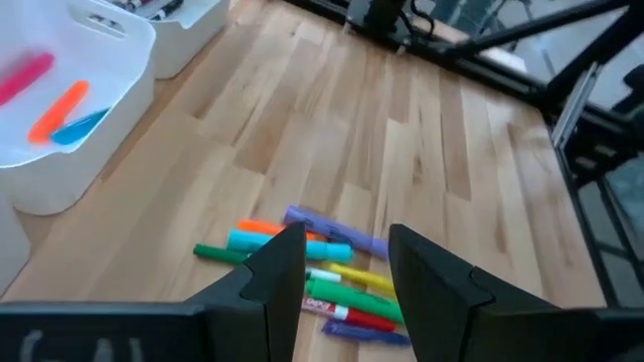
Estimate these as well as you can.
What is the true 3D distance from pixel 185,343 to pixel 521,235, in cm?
roughly 47.9 cm
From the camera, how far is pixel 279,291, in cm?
roughly 6.4 cm
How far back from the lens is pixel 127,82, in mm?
roughly 359 mm
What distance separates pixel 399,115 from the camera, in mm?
roughly 489 mm
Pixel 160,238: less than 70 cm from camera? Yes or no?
yes
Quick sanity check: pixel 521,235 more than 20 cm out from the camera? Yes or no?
yes
